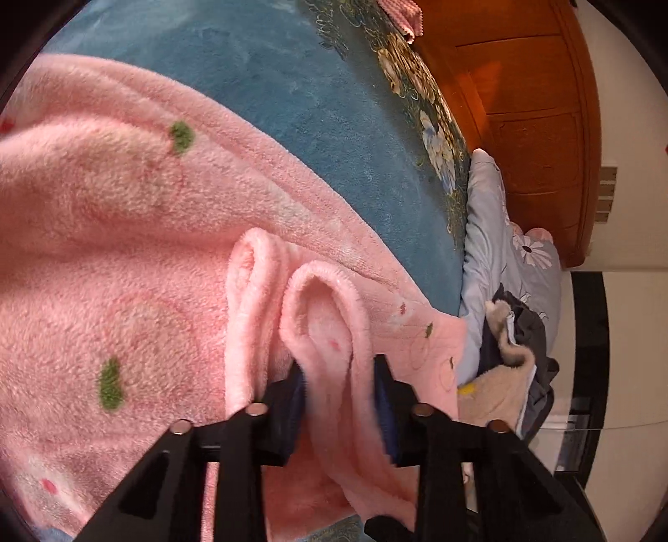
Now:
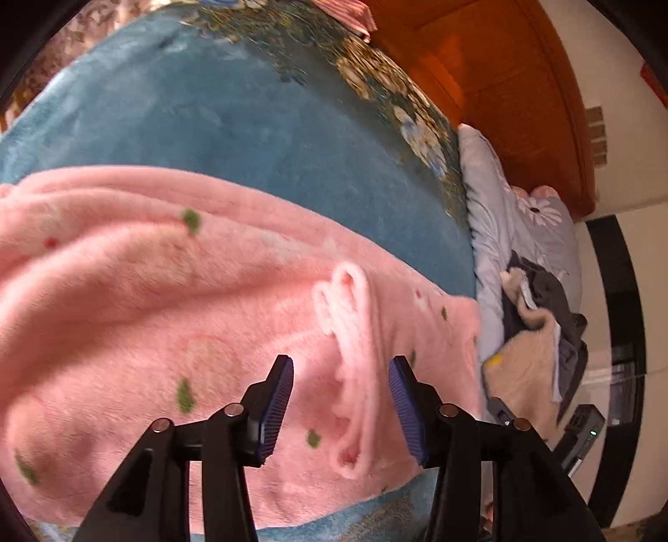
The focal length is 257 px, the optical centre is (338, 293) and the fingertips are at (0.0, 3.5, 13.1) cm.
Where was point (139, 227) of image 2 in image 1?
[111, 125]
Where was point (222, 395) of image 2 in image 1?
[163, 392]
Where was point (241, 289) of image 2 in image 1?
[219, 247]
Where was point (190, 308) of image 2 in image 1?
[144, 257]
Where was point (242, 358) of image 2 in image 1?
[203, 341]
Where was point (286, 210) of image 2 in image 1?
[297, 171]
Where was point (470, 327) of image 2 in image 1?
[452, 349]
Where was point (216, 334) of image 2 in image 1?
[172, 299]
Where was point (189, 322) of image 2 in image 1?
[139, 274]
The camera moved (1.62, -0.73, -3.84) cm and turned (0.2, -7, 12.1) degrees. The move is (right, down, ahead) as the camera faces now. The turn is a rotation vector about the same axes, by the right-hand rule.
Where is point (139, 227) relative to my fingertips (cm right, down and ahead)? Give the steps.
Same point in image 1: (111, 125)
Lens distortion: too large to triangulate
Estimated depth ~ 9.1 cm
Right of the camera ~ -9.4 cm
Down from the camera ~ -3.1 cm
From the fingertips = (right, down, depth) - fingertips = (-9.4, -3.1, 9.1) - (0.0, 3.5, 13.1) = (-9.4, -6.6, -4.0) cm
Is that point where the fingertips would close? no
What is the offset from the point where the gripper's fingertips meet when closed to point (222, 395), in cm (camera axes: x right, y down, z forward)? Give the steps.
Same point in image 1: (163, 392)
Lens distortion: too large to triangulate
Estimated depth ~ 11.8 cm
Right of the camera ~ -6.1 cm
Down from the camera ~ 5.4 cm
From the fingertips = (right, down, depth) - fingertips = (-6.1, 5.4, 11.8) - (0.0, 3.5, 13.1) = (-6.1, 1.9, -1.3) cm
Is that point where the fingertips would close? no
